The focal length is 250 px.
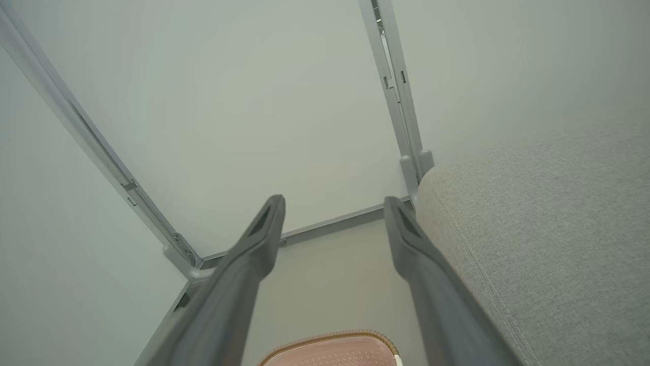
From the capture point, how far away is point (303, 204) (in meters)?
0.949

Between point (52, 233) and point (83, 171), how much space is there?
207 mm

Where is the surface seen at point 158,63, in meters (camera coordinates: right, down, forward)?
(-0.501, -0.360, 0.739)

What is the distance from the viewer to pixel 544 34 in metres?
0.652

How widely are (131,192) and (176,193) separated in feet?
0.479

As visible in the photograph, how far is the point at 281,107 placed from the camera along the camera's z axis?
791 mm

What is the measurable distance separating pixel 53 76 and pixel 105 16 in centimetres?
26.1

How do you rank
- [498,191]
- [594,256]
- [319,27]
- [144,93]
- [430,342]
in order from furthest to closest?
[144,93]
[319,27]
[498,191]
[594,256]
[430,342]

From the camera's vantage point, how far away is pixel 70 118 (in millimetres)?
741

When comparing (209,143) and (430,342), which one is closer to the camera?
(430,342)

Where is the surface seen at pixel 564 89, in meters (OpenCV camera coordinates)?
(0.721, -0.277, 0.710)

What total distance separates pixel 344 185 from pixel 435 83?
43.4cm

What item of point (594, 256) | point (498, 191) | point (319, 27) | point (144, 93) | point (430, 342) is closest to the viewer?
point (430, 342)

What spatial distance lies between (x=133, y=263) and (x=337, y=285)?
660 millimetres

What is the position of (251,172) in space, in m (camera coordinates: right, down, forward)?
(-0.261, -0.035, 0.896)

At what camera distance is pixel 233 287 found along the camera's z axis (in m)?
0.068

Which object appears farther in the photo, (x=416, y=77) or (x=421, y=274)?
(x=416, y=77)

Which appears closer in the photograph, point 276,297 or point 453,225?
point 453,225

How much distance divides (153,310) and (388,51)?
43.06 inches

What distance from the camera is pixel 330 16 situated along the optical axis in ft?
2.214

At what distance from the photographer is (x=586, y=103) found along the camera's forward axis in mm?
720

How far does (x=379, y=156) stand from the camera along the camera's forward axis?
2.785ft

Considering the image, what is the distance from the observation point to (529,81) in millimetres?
709
